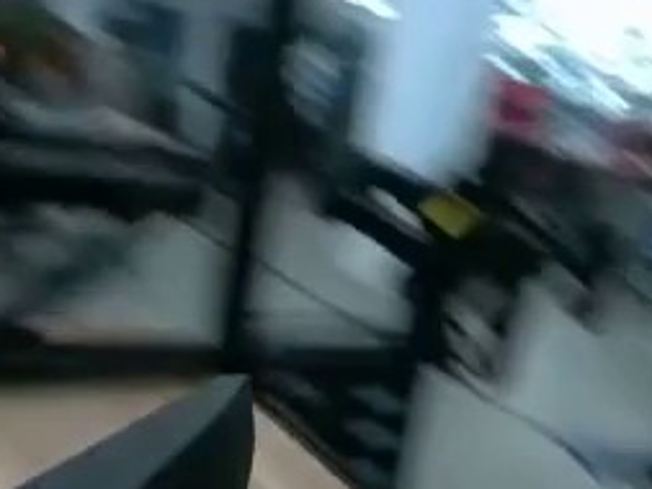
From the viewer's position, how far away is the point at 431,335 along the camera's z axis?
0.924 metres

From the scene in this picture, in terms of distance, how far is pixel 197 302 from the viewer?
79.1 centimetres

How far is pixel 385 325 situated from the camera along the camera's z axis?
932 millimetres

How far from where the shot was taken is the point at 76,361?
0.736 m

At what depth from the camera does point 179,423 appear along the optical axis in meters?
0.091

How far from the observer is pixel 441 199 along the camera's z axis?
2.960ft

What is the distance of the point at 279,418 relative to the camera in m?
0.691
